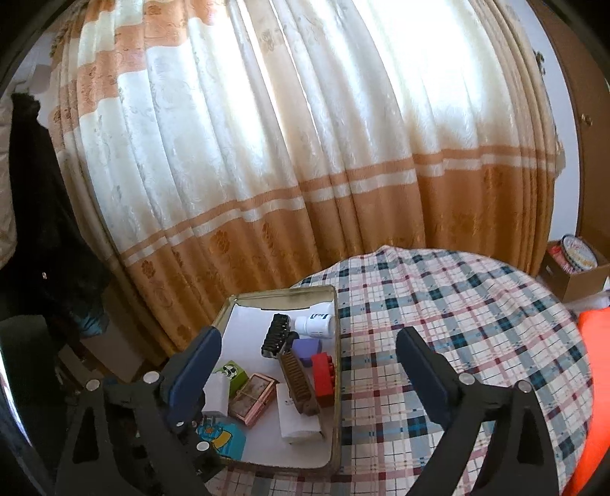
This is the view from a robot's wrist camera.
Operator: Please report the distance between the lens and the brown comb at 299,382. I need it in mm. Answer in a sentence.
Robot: The z-distance from the camera to the brown comb at 299,382 is 220 mm.
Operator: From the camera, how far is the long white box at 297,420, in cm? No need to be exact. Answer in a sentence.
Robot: The distance from the camera to the long white box at 297,420 is 20 cm.
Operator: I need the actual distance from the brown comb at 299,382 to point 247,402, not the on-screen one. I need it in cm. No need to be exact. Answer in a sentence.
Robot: distance from the brown comb at 299,382 to point 247,402 is roughly 8 cm
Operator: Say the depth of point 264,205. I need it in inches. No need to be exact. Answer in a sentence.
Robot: The depth of point 264,205 is 26 in.
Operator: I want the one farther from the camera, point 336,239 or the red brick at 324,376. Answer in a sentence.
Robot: From the camera's viewpoint, the farther of point 336,239 and the red brick at 324,376 is point 336,239.
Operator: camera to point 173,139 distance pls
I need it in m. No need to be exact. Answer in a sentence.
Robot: Along the camera's viewing axis, point 173,139 is 0.57 m out.
